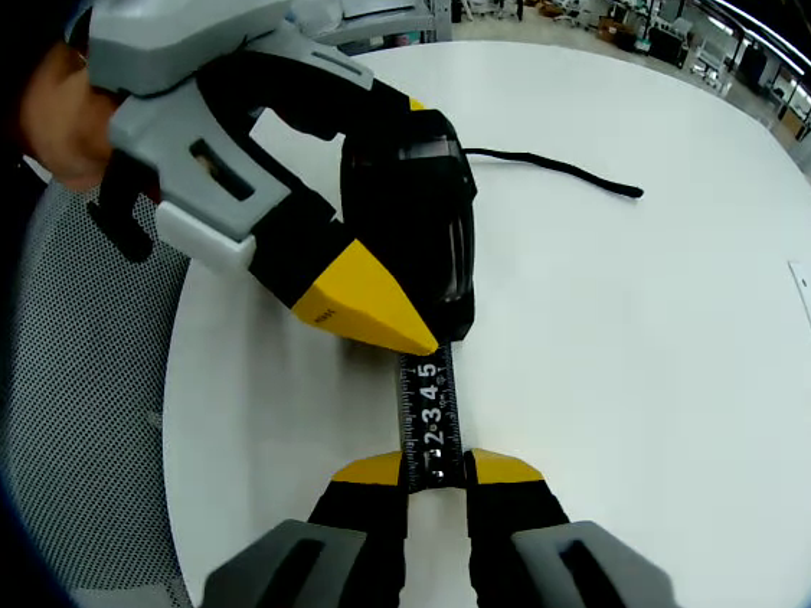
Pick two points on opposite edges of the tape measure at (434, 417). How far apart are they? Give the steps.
True size ≈ 2.3 cm
Edges: (400, 421), (456, 415)
Size in pixels = sqrt((456 - 400)^2 + (421 - 415)^2) = 56 px
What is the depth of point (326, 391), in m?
0.140
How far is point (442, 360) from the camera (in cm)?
12.6
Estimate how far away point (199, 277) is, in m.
0.175
